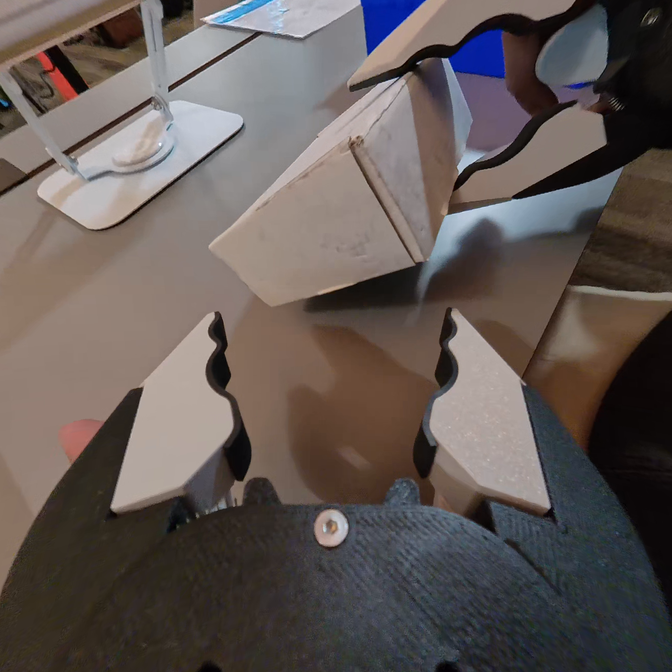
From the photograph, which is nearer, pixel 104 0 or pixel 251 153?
pixel 104 0

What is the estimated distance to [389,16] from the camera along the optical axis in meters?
0.338

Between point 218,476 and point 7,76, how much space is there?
348mm

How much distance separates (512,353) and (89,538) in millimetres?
197

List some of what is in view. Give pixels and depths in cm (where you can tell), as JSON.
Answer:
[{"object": "printed sheet", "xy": [276, 18], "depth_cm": 51.7}, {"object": "grey table", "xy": [109, 309], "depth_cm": 23.6}, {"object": "blue bin", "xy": [378, 33]}, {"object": "closed white mailer box", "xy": [327, 225], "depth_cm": 11.7}]

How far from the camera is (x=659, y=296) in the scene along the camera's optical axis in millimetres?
268

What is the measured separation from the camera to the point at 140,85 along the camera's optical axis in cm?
46.0

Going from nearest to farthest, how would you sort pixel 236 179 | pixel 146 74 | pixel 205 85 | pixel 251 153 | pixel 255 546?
pixel 255 546 → pixel 236 179 → pixel 251 153 → pixel 205 85 → pixel 146 74

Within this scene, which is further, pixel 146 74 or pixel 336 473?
pixel 146 74

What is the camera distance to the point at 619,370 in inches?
8.65

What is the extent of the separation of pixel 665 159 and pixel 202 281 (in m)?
1.945

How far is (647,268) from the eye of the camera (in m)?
0.978

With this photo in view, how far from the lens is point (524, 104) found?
0.176 meters

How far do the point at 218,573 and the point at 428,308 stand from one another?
0.181 m

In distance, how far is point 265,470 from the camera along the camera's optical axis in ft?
0.526

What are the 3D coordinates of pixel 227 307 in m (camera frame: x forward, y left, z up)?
(0.221, 0.085, 0.023)

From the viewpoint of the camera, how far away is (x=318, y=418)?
0.170 metres

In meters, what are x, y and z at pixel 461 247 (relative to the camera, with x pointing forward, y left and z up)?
(0.216, -0.096, 0.068)
